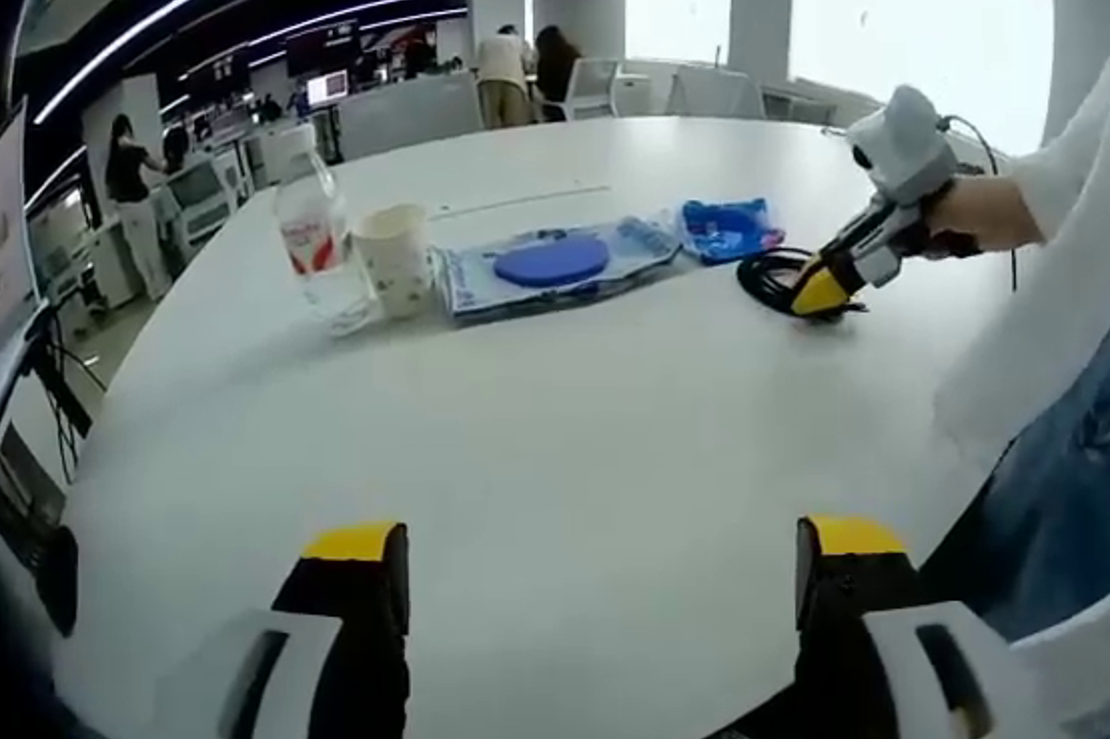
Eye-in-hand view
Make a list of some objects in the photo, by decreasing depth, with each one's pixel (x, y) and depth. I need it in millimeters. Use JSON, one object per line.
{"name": "white office chair", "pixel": [267, 175], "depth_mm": 3570}
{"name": "white office chair", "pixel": [590, 91], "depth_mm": 2758}
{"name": "computer monitor", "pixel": [333, 87], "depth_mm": 2447}
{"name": "white office chair", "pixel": [696, 91], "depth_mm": 1364}
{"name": "white office chair", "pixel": [425, 109], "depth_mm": 1064}
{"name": "blue plastic packet", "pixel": [716, 233], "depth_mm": 436}
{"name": "blue oval object", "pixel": [570, 259], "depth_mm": 383}
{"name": "black coiled cable", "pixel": [772, 277], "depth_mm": 373}
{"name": "paper cup", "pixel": [389, 243], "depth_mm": 281}
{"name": "clear plastic bottle", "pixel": [309, 211], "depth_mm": 245}

